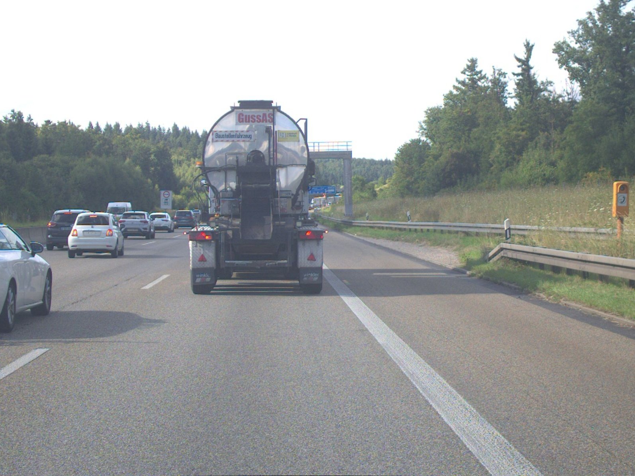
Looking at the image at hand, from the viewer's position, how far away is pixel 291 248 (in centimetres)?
2456

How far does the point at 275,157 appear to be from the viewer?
24.8m

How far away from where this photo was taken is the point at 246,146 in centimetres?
2492

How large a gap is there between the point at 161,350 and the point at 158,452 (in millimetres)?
6375

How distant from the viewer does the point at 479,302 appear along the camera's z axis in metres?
22.8

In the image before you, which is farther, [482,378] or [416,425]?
[482,378]

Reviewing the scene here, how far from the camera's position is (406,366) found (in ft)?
43.7

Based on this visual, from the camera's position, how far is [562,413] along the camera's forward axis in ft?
33.8

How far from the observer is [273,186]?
24.7 meters

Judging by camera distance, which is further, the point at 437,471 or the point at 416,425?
the point at 416,425

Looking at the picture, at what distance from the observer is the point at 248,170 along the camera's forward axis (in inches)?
981

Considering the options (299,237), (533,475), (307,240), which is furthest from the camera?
(307,240)

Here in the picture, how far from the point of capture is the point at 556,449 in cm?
886

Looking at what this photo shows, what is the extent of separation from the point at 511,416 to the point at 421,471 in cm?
241

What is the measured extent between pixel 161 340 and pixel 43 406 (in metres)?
5.29

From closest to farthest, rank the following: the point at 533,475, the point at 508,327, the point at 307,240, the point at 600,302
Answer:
the point at 533,475
the point at 508,327
the point at 600,302
the point at 307,240

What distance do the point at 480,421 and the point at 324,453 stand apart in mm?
1724

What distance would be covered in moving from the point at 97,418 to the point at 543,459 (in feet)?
11.3

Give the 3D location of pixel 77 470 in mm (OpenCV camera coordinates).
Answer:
(-1419, 1367, 8032)

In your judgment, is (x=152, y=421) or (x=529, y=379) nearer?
(x=152, y=421)

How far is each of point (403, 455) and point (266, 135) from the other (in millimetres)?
16692

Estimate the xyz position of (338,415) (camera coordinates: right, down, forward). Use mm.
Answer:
(160, 1325, 10238)

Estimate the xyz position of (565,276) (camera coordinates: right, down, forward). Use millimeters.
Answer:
(4928, 758, 27093)
